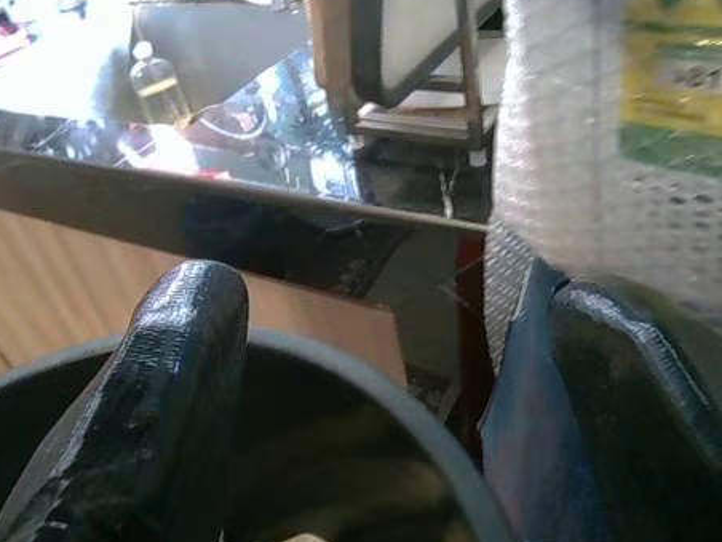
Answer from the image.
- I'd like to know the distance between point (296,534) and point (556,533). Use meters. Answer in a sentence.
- The actual distance between point (296,534) and point (556,533) is close to 0.150 meters.
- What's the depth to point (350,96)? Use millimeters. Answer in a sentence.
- Measured from the camera, point (350,96) is 517 millimeters away.
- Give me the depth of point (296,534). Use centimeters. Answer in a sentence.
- From where the picture was taken, point (296,534) is about 34.1 centimeters away.
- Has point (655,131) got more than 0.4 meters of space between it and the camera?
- No
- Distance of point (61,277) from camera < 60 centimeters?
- No
